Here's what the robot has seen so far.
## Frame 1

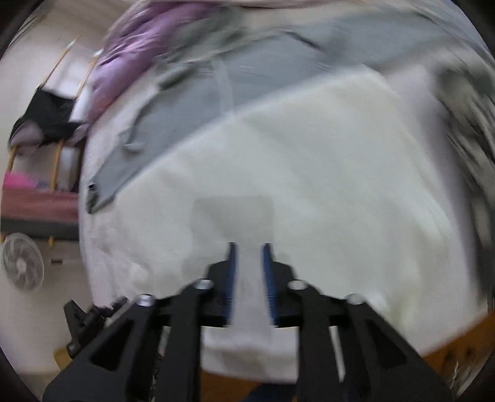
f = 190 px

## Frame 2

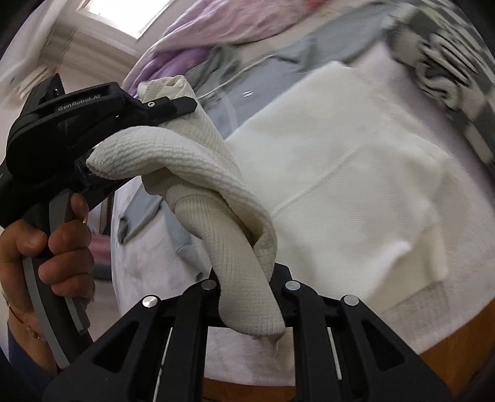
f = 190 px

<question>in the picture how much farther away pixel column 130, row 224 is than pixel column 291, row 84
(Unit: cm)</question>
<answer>26.9 cm</answer>
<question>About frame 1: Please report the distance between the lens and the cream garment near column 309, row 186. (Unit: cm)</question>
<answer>22.0 cm</answer>
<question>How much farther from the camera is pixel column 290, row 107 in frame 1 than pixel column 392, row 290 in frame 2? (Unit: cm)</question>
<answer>10.4 cm</answer>
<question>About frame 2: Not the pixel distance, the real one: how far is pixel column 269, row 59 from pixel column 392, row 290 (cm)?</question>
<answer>47.7 cm</answer>
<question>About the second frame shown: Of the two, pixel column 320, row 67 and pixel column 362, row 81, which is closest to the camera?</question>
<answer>pixel column 362, row 81</answer>
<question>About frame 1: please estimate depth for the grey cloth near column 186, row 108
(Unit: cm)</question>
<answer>33.6 cm</answer>
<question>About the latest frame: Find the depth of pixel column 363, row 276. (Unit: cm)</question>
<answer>13.4 cm</answer>
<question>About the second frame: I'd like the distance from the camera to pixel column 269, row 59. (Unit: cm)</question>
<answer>34.7 cm</answer>
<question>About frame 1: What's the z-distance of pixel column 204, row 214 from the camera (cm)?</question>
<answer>28.3 cm</answer>
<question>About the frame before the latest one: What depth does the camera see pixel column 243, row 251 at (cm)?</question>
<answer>25.0 cm</answer>
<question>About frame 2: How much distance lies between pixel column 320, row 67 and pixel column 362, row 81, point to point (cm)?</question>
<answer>9.4 cm</answer>
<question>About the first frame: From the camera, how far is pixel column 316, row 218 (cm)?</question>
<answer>21.2 cm</answer>
